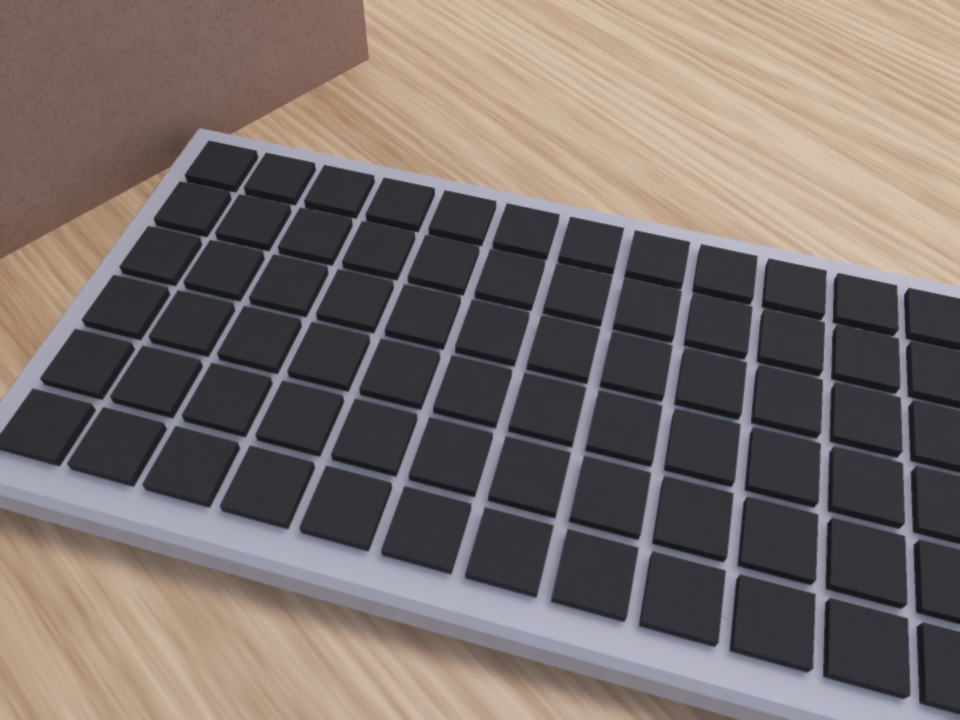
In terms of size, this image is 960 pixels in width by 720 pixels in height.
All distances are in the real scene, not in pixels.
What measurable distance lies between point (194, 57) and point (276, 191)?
0.053 m

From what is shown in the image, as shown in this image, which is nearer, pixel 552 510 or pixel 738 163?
pixel 552 510

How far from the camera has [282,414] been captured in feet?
0.638

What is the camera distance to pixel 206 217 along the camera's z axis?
231 millimetres

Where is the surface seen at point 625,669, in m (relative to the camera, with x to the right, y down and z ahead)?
(0.030, 0.064, 0.167)

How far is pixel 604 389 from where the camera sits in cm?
20.4

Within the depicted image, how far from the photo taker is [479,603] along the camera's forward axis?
0.566ft

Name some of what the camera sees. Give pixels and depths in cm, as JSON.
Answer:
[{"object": "keyboard", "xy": [519, 430], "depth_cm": 19.5}]

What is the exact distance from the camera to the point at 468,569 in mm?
174

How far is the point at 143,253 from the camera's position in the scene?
22.3 cm

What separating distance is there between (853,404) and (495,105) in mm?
161

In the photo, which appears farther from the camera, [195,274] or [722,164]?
[722,164]

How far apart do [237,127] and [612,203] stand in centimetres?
13.0

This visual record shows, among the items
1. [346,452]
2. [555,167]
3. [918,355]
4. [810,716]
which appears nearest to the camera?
[810,716]

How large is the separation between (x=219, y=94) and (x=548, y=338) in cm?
14.2

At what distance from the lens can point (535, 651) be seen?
0.172 meters

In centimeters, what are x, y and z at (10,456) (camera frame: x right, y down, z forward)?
(-11.0, 2.3, 19.0)

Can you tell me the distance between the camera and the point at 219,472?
0.608 ft
